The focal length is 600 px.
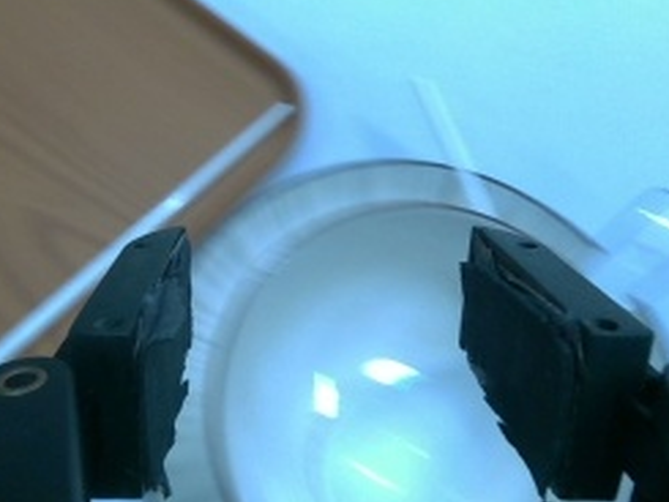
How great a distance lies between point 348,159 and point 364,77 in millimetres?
46

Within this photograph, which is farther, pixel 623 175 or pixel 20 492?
pixel 623 175

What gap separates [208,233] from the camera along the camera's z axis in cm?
23.4

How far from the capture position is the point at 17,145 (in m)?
0.24

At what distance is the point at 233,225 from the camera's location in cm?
21.3

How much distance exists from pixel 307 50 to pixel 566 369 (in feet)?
0.79

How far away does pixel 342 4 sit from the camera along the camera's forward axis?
29.8cm

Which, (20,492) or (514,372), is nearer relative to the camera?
(20,492)

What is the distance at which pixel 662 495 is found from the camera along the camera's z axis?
6.9 centimetres

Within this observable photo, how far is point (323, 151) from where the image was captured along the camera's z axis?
0.27 m

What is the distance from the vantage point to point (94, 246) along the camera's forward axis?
9.10 inches

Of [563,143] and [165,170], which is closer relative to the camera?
[165,170]

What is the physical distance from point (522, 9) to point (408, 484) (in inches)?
9.41

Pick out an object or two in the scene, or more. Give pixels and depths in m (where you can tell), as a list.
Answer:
- glass (356, 391)
- tray (25, 148): 0.242 m

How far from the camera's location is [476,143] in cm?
27.7

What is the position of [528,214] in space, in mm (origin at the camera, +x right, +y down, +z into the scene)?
(73, -14, 235)

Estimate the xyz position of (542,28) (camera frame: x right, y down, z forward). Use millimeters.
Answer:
(104, -113, 308)

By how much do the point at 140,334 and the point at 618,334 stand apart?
0.06m
